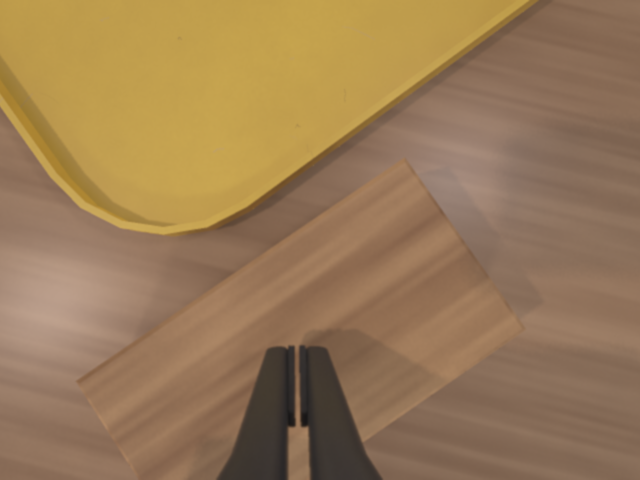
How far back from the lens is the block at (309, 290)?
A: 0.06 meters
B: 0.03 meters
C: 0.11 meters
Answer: C
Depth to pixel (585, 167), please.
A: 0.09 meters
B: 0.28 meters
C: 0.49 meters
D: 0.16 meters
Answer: D
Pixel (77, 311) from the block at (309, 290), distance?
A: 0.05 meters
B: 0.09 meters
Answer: B
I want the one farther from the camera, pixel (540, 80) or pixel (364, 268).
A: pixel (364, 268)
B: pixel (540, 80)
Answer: B
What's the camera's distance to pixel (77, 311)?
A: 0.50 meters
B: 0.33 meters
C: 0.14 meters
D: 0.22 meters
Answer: C
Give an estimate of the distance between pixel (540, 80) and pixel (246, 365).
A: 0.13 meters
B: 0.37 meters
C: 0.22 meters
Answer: A
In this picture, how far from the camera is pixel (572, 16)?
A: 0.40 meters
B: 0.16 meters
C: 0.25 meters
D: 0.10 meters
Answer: B
